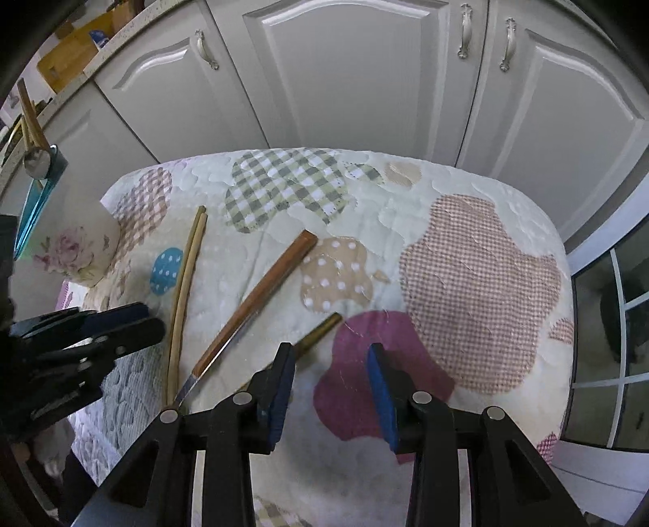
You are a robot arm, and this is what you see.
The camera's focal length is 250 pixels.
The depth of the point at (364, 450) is 112 millimetres.
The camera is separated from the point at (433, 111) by 345 millimetres.
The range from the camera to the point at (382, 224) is 155 millimetres.
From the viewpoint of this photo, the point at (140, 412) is 136 millimetres away.
